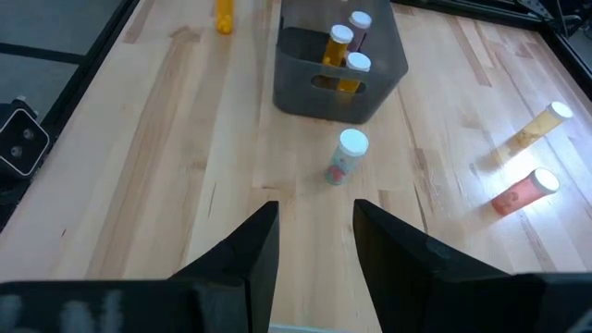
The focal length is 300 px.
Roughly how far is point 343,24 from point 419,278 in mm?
451

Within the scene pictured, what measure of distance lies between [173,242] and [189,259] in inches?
0.78

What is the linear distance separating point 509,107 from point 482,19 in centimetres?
25.3

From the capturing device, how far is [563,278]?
0.120ft

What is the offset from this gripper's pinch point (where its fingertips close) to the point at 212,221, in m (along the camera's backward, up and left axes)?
(-0.154, -0.031, 0.083)

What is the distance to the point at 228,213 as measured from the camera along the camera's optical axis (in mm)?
271

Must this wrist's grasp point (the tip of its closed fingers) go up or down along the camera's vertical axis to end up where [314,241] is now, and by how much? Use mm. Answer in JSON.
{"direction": "down", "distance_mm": 51}

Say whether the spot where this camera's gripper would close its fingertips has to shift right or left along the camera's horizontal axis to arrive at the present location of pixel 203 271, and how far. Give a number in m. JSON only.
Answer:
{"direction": "left", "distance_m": 0.028}

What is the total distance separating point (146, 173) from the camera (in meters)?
0.277

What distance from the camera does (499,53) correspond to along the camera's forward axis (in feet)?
1.733

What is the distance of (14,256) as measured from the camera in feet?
0.721

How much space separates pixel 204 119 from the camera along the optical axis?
325 mm

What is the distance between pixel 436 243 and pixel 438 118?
0.369 m

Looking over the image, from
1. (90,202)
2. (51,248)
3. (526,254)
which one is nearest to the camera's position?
(51,248)

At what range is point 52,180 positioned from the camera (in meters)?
0.256

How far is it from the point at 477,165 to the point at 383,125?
123mm

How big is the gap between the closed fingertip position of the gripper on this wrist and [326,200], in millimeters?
190

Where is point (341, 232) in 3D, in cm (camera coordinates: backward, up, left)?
(-28.1, -6.3, -4.3)

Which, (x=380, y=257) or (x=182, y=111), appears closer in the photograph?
(x=380, y=257)

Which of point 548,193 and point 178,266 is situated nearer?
point 178,266

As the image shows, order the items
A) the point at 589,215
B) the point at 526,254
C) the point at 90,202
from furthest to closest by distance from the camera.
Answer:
the point at 589,215 > the point at 526,254 > the point at 90,202

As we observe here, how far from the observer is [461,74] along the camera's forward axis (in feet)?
1.533

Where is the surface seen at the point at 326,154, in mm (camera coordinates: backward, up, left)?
(-328, 10, -34)

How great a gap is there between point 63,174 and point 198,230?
5.12 inches

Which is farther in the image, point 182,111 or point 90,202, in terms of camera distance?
point 182,111

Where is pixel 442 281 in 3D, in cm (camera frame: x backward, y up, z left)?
(-5.7, -2.2, -2.8)

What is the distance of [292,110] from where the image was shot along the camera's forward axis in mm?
346
